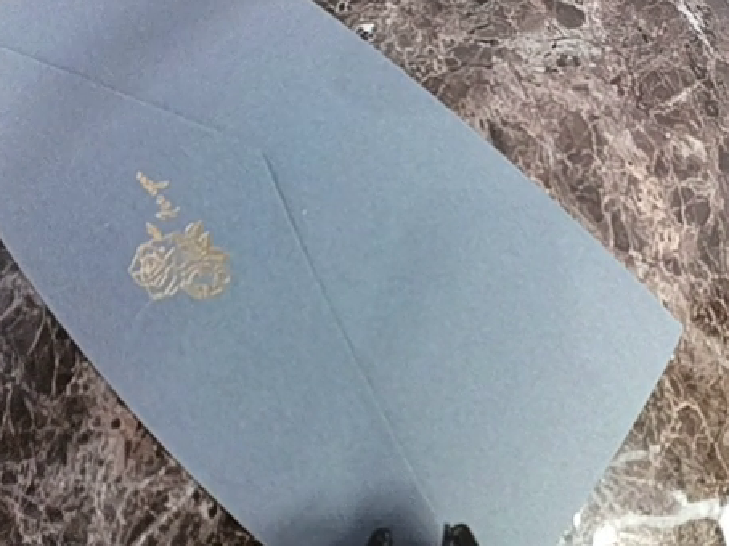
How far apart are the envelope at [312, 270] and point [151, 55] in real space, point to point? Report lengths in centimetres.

7.7 centimeters

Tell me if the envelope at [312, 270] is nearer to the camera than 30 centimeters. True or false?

True

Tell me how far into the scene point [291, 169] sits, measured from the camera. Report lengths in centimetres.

13.1 centimeters

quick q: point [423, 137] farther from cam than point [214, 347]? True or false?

True

